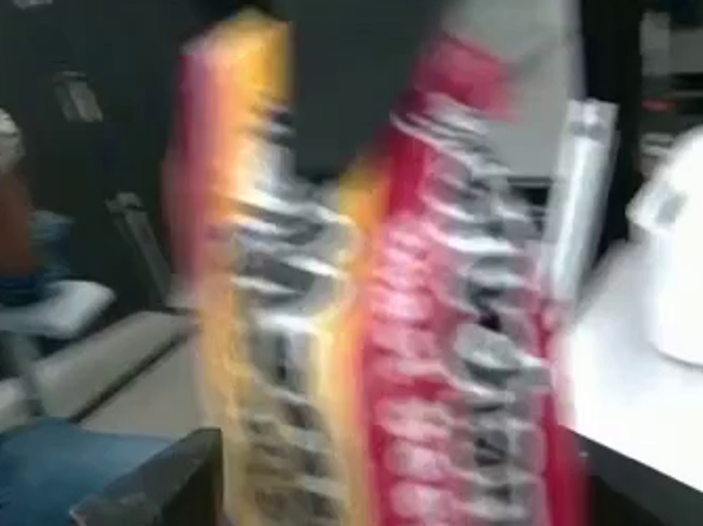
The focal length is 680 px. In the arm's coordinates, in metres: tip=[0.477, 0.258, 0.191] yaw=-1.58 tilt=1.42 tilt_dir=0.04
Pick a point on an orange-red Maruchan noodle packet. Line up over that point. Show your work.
Orange-red Maruchan noodle packet: at (382, 386)
Spot straight below the gripper: (374, 453)
Offset right in the image ≈ 0.006 m
Offset up in the image ≈ -0.018 m (as if seen from straight overhead; perspective puts the point's pixel above the landing spot)
Image right, in the arm's axes = (cos(yaw), sin(yaw)) = (cos(-1.58), sin(-1.58)) = (-0.009, -1.000)
Image up, in the arm's axes = (-sin(yaw), cos(yaw)) = (1.000, -0.009)
Move = offset right * image right + offset up * image up = 0.006 * (-0.009, -1.000) + (-0.018) * (1.000, -0.009) = (-0.018, -0.006) m
New position = tip + move = (0.477, 0.258) + (-0.018, -0.006) = (0.459, 0.252) m
Distance to move = sqrt((-0.018)^2 + (-0.006)^2) = 0.019 m
Lined up to begin with (within 0.02 m)? 0.019 < 0.02, so yes
